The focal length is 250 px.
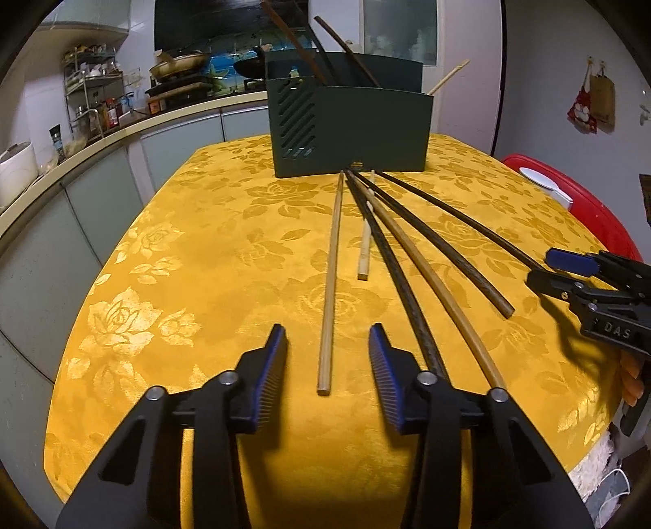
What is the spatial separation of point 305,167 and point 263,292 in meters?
0.199

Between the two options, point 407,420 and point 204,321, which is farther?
point 204,321

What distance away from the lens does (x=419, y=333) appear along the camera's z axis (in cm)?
12.6

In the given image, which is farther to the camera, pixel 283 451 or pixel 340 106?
pixel 340 106

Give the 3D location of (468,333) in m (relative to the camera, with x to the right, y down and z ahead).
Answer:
(0.081, 0.036, 0.123)

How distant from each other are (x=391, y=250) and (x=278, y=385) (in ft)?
0.385

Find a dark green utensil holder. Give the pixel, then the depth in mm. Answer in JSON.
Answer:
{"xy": [350, 125], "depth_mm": 264}

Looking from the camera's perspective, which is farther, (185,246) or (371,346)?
(185,246)

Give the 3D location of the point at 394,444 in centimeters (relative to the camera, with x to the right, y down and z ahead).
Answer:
(3.0, 7.6, 8.7)

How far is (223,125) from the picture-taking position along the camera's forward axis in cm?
80.7

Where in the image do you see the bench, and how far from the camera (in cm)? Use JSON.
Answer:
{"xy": [203, 252], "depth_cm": 18.8}

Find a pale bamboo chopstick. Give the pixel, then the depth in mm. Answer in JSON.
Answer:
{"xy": [330, 280], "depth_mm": 160}

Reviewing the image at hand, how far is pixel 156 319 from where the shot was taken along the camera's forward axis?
13.8 centimetres

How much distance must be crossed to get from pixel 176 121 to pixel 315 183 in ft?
2.871

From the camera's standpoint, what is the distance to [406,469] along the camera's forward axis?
3.05 inches

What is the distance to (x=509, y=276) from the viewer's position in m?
0.161

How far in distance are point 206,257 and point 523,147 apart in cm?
237.4

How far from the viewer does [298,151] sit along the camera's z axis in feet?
0.915

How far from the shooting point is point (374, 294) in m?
0.154

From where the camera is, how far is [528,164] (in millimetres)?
571
